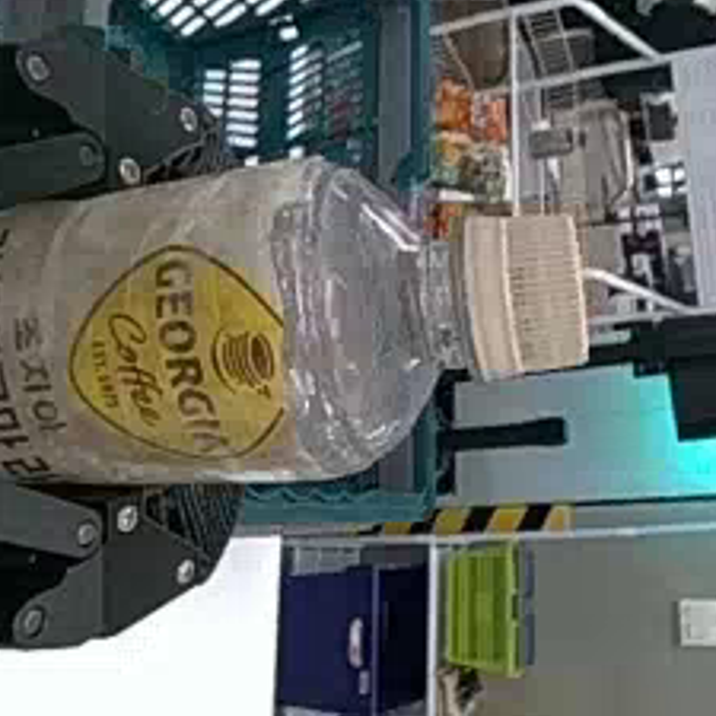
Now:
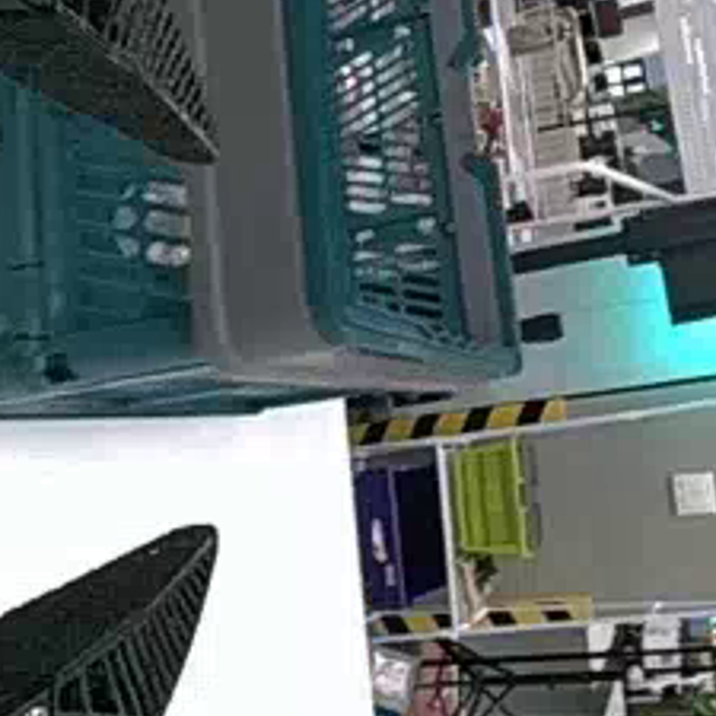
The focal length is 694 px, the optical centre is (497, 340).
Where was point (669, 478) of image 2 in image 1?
[675, 603]
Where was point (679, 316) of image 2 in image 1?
[685, 432]
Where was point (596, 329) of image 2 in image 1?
[605, 436]
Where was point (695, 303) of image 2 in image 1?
[701, 421]
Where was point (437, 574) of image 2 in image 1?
[414, 687]
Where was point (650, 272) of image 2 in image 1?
[659, 383]
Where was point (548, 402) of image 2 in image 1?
[554, 508]
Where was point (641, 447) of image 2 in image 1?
[647, 564]
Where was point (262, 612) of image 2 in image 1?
out of view
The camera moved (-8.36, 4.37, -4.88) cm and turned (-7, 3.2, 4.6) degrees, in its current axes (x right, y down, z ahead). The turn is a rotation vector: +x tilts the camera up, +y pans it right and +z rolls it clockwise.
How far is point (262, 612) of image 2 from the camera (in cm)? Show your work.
Match in image 1: out of view, so can't triangulate
Depth ≈ 57.5 cm
